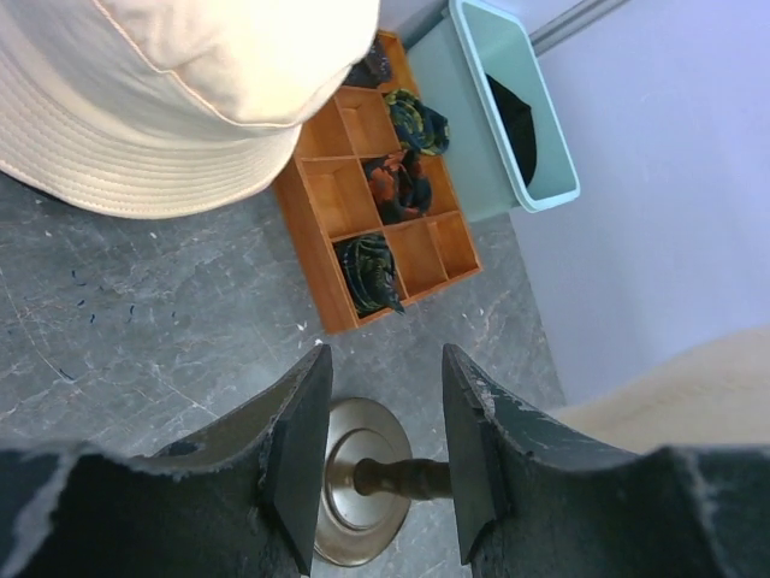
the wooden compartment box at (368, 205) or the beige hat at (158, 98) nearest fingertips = The beige hat.
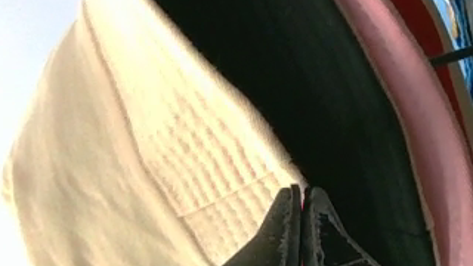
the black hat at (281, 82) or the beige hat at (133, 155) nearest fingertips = The black hat.
